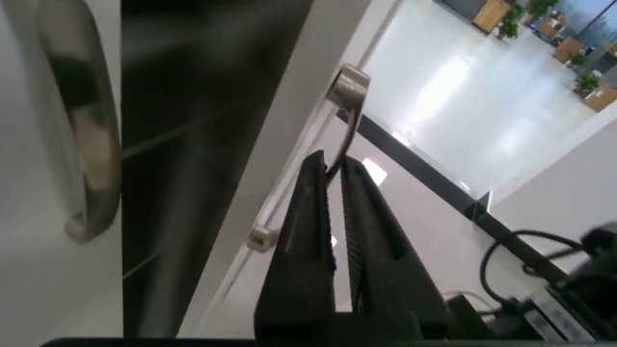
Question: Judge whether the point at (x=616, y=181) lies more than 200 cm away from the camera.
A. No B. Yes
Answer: A.

